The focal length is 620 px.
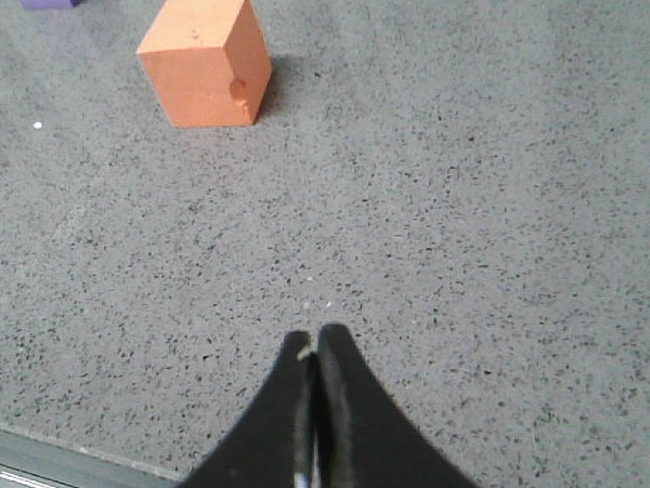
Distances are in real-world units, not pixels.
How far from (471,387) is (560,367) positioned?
3.8 cm

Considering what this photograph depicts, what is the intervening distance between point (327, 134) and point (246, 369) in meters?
0.161

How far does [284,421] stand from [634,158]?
30.1 centimetres

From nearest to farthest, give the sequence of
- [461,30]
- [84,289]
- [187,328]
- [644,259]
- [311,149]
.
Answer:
[644,259], [187,328], [84,289], [311,149], [461,30]

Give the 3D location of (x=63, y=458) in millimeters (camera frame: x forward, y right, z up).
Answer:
(308, -128, -104)

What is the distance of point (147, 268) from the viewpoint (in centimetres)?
34.6

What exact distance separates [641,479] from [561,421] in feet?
0.106

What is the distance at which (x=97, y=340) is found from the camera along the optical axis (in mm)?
322

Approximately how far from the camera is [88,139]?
0.432 m

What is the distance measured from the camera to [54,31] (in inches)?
21.30

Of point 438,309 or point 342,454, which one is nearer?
point 342,454

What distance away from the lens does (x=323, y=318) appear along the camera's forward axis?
302 millimetres

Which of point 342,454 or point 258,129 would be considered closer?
point 342,454

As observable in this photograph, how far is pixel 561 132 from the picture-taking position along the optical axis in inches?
13.60

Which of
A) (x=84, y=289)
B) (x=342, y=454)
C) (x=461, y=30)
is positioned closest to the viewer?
(x=342, y=454)

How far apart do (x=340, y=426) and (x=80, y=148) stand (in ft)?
1.302

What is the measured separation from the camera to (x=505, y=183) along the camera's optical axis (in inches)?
13.02

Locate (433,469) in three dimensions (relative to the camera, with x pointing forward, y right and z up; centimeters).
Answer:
(7.1, 1.2, -2.5)

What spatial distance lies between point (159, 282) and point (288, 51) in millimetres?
207

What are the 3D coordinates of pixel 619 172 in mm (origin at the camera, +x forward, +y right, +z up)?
(320, 151, 37)

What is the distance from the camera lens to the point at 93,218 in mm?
381

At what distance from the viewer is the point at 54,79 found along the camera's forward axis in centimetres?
49.1

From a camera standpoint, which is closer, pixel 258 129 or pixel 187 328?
pixel 187 328
